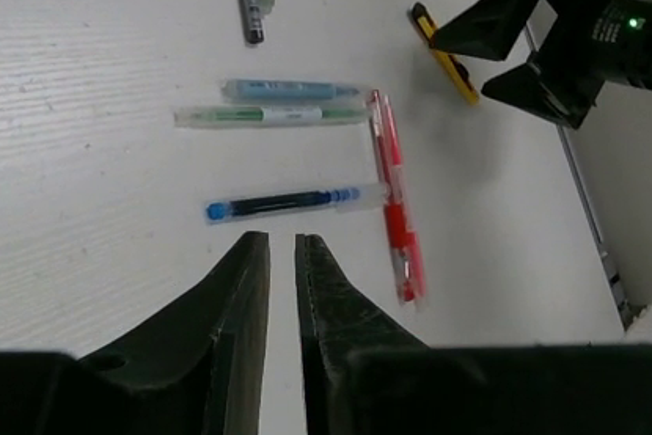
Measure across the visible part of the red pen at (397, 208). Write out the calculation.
Actual size ~ 15.0 cm
Opposite edges: (376, 91), (414, 301)
Size in pixels = sqrt((414 - 376)**2 + (301 - 91)**2) = 213 px
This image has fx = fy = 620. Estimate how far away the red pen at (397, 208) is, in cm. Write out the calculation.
Distance = focal length * actual size / size in pixels = 620 * 15.0 / 213 = 43.7 cm
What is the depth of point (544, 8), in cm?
62.6
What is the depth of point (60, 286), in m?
0.273
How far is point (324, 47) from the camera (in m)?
0.423
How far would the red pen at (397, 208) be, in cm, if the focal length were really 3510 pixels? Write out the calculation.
Distance = focal length * actual size / size in pixels = 3510 * 15.0 / 213 = 247.2 cm
